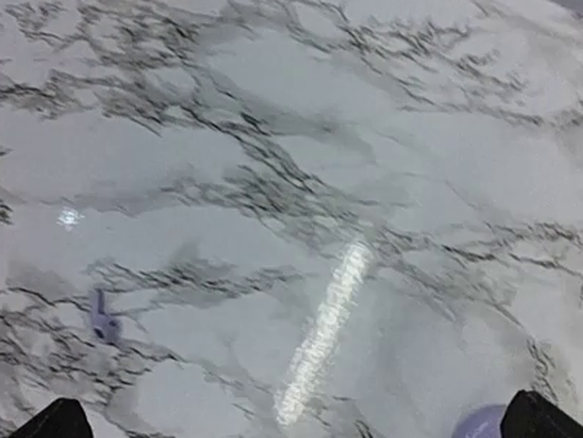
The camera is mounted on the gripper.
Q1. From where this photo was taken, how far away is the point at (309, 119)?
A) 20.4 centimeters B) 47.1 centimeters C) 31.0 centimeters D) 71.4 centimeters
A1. C

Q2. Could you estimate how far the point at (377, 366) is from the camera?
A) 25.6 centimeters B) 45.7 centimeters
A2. A

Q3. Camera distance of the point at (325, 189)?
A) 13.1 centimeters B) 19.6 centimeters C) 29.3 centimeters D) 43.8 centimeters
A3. C

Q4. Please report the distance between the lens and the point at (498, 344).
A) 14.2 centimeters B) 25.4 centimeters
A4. B

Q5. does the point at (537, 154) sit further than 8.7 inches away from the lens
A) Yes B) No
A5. A

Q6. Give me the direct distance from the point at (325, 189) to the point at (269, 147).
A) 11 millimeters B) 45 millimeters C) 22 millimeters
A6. B

